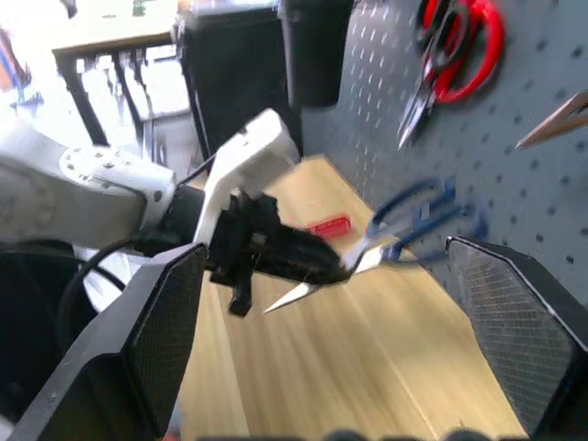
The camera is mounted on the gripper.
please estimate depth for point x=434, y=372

about 12.4 in

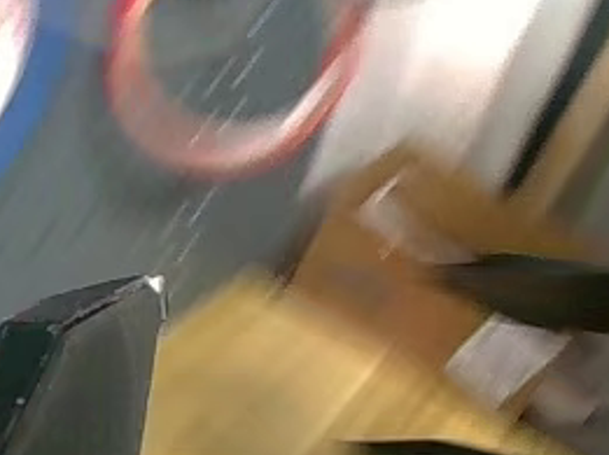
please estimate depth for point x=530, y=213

about 39.6 in

